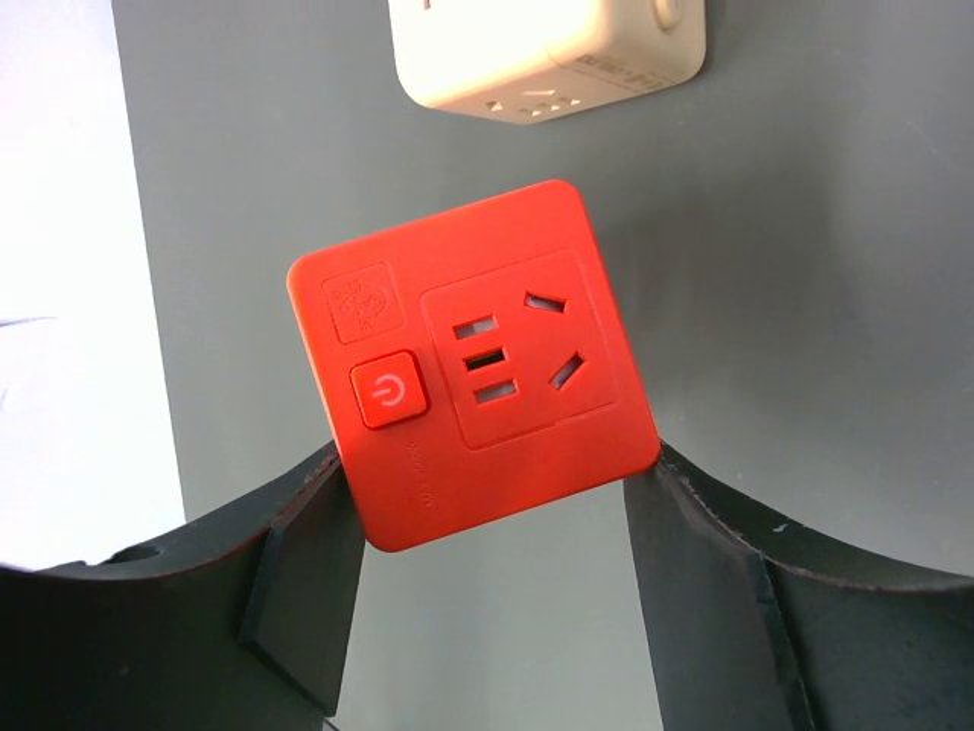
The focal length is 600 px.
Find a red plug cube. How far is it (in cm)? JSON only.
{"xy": [472, 357], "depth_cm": 11.2}
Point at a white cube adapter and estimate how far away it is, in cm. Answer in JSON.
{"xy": [522, 61], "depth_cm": 12.6}
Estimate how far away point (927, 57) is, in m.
0.124
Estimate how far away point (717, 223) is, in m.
0.158
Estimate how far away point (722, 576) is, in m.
0.081
